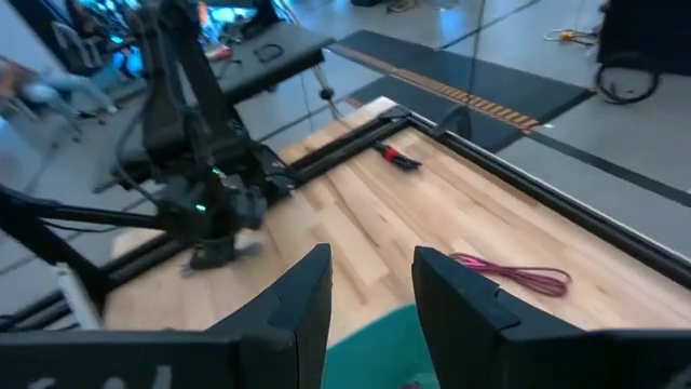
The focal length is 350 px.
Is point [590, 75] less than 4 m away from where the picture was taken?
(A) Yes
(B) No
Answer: A
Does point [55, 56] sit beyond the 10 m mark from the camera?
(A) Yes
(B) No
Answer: B
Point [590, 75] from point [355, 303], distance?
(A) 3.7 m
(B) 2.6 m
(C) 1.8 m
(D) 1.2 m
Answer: B
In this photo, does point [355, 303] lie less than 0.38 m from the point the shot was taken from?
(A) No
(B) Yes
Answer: A
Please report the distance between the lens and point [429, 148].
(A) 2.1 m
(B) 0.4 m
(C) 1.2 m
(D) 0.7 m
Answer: D
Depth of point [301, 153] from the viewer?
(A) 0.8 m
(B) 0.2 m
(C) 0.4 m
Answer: A
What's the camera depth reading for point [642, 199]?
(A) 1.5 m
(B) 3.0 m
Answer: A
